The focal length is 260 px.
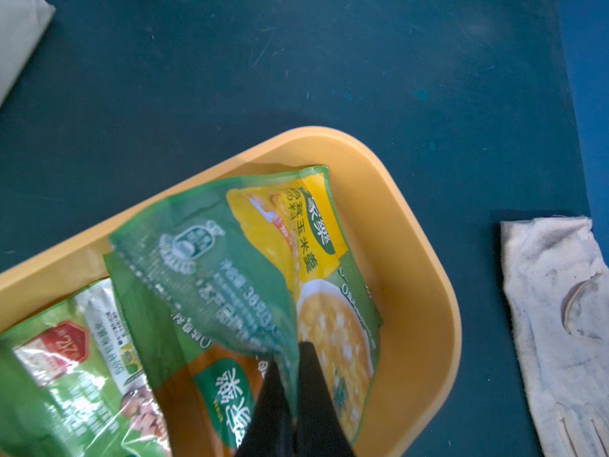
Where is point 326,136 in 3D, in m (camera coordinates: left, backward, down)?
(-0.012, -0.151, -0.051)

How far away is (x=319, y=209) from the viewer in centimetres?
14.7

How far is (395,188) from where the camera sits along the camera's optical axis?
0.523 ft

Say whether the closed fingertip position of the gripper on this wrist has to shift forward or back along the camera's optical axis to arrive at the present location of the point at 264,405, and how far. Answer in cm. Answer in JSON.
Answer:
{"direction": "back", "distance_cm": 3.1}

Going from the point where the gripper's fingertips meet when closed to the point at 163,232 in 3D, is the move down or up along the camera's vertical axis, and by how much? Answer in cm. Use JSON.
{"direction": "up", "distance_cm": 4.6}

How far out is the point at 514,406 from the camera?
25.0cm

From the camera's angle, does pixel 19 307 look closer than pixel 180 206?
No

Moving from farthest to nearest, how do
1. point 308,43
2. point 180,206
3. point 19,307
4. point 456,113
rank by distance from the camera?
1. point 456,113
2. point 308,43
3. point 19,307
4. point 180,206

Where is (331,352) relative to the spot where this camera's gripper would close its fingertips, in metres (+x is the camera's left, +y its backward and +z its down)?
(-0.020, -0.029, 0.008)

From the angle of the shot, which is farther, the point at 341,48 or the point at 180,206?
the point at 341,48

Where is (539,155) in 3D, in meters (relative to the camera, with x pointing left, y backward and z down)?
(-0.273, -0.323, -0.080)

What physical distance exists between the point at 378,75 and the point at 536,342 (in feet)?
0.917

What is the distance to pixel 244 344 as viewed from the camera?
3.08 inches

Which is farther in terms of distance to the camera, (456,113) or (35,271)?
(456,113)

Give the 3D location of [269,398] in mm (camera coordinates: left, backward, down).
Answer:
(10, -68, 41)

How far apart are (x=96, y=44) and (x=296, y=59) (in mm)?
161

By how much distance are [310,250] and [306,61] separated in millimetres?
189

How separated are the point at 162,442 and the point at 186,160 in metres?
0.165

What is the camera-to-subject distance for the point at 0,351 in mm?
110

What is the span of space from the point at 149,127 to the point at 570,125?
489 millimetres

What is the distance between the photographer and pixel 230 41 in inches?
8.41

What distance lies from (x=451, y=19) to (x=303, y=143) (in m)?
0.303

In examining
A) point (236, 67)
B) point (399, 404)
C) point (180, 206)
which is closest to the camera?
point (180, 206)

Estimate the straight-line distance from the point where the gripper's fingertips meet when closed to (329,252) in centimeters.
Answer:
6.0

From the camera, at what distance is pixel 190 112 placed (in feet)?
0.631

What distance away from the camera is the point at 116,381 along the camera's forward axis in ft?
0.437

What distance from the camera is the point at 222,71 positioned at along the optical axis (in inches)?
8.15
